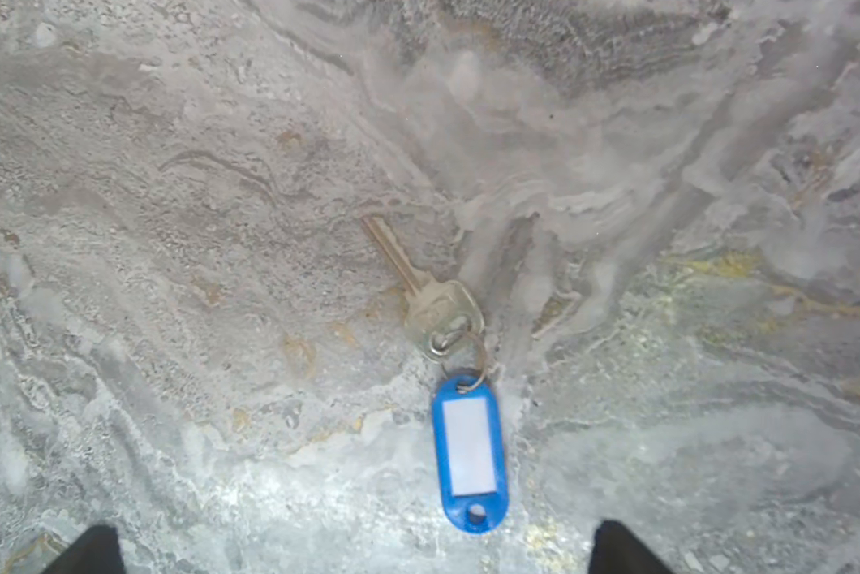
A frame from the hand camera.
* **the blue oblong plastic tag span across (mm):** 22
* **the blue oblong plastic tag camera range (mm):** 182
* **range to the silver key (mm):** 186
